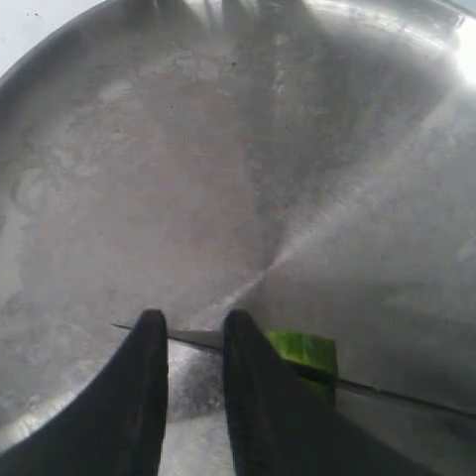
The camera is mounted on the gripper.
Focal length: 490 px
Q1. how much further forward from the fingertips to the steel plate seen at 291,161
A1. 3.7 inches

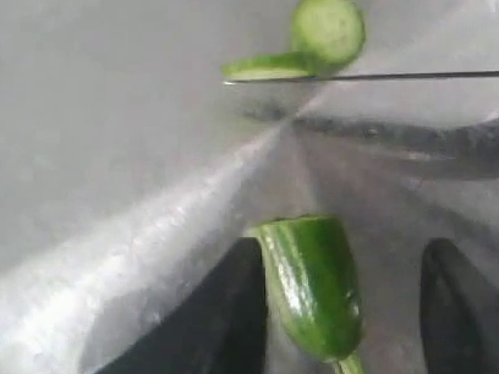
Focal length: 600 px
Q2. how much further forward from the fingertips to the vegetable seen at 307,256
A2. 1.4 inches

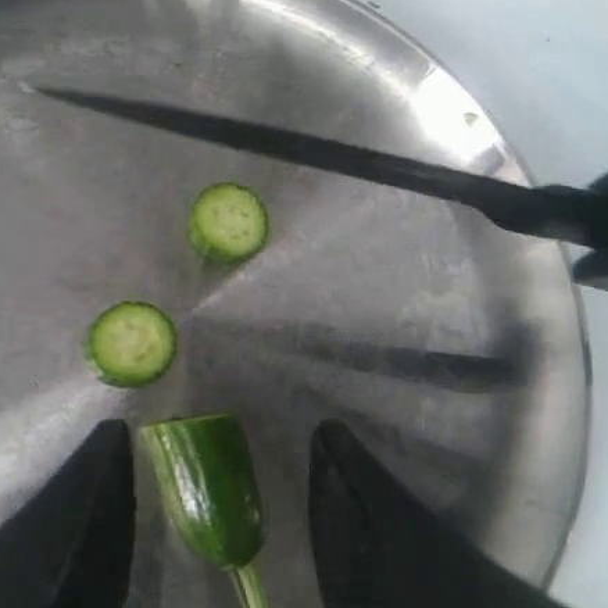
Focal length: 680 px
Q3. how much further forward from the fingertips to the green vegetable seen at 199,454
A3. 1.8 inches

